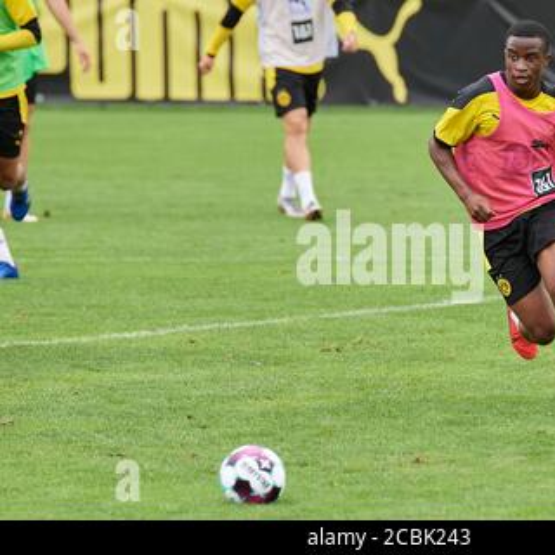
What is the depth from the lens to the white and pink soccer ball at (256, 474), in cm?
760.5
